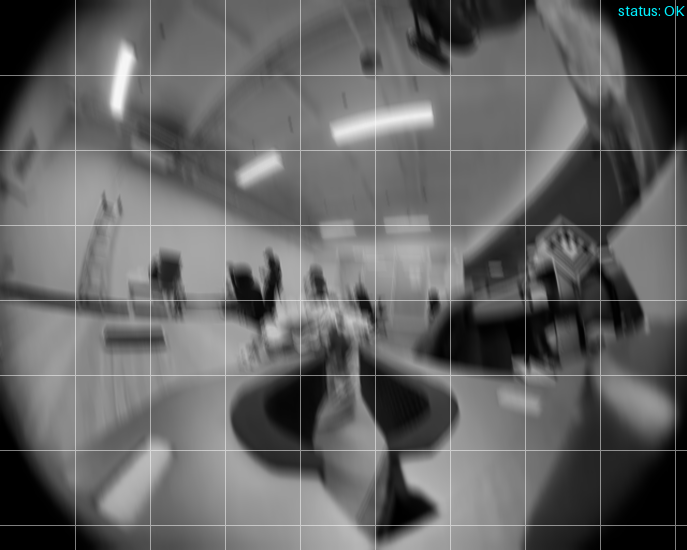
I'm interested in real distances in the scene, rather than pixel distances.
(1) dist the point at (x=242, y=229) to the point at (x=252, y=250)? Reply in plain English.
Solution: The real-world distance between the point at (x=242, y=229) and the point at (x=252, y=250) is approximately 0.63 m.
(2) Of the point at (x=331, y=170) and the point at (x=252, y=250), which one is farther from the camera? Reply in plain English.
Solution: Of the point at (x=252, y=250) and the point at (x=331, y=170), the one farther from the camera is the point at (x=252, y=250).
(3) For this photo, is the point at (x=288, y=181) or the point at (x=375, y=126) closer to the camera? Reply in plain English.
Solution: Looking at the point at (x=288, y=181) and the point at (x=375, y=126), what sits nearer the lens is the point at (x=375, y=126).
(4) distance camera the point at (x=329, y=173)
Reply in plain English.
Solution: Relative to the camera, the point at (x=329, y=173) sits at a depth of 3.41 m.
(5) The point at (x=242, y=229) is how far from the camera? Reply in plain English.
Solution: Seen from the camera, the point at (x=242, y=229) lies at a depth of 3.64 m.
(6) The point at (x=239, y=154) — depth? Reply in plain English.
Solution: The distance from the camera to the point at (x=239, y=154) comes out to 2.66 m.
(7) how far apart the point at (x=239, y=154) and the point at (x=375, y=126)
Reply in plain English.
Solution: distance from the point at (x=239, y=154) to the point at (x=375, y=126) is roughly 2.96 m
